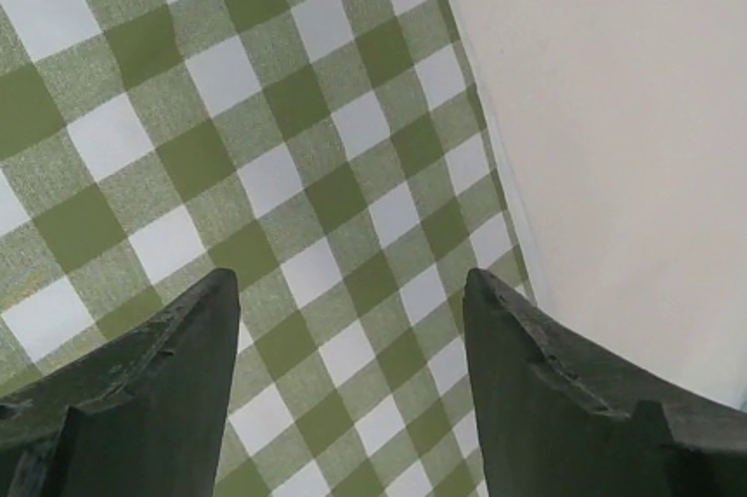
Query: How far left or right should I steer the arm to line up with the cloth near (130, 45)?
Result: left: 7.9 cm
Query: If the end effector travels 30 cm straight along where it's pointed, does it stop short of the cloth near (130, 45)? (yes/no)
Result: no
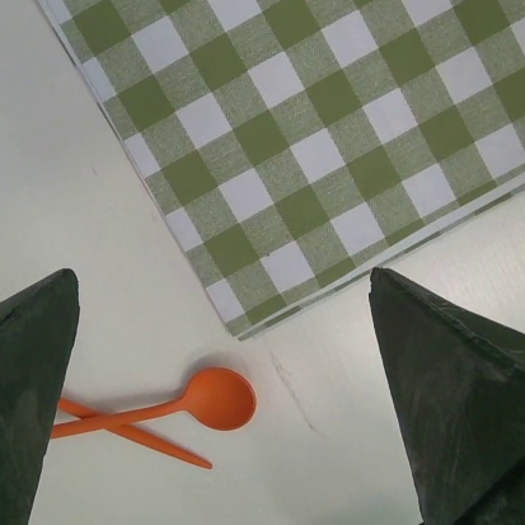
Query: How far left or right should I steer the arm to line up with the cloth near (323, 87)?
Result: right: 5.8 cm
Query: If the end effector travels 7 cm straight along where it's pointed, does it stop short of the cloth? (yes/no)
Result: yes
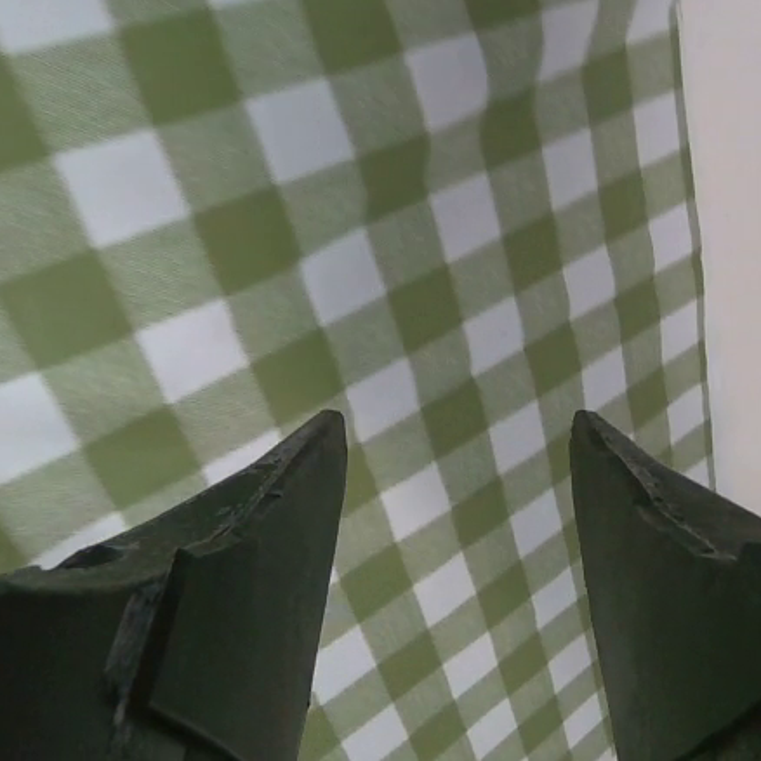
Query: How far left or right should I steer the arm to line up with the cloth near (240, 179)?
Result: left: 6.1 cm
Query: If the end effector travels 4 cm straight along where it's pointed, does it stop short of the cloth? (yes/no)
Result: yes
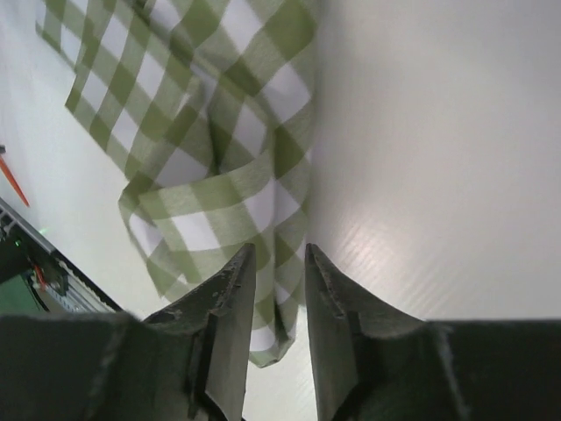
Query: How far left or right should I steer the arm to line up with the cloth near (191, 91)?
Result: left: 5.8 cm
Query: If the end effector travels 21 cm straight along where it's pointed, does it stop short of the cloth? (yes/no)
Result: no
